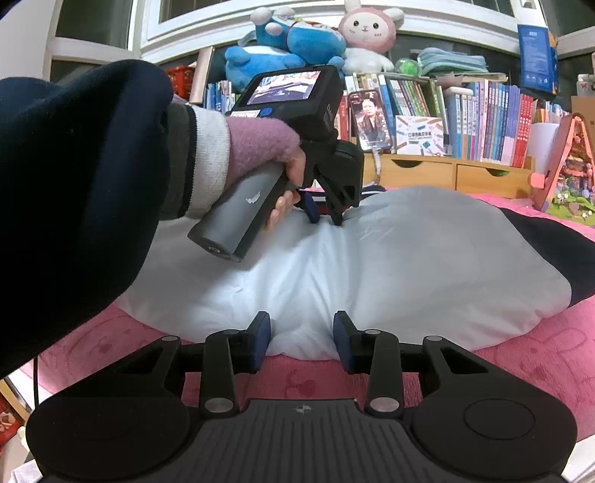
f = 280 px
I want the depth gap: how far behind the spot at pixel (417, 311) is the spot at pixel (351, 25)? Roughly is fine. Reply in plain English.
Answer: Looks like 44 centimeters.
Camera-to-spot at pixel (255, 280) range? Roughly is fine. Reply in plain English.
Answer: It's about 17 centimeters away.
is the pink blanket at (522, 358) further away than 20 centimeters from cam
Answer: No.
